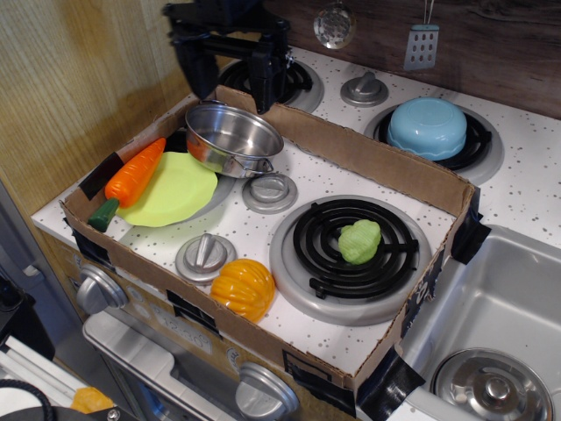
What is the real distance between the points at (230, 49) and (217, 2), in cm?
3.8
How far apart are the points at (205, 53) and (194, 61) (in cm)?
1.6
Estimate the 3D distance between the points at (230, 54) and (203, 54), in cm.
3.2
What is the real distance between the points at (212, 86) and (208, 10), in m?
0.077
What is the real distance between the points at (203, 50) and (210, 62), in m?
0.023
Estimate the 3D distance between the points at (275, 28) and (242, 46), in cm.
3.5
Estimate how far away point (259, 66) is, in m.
0.353
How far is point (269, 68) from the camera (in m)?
0.356
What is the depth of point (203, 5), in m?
0.346
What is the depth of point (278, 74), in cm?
38.3
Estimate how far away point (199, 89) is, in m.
0.404
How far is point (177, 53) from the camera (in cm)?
38.5
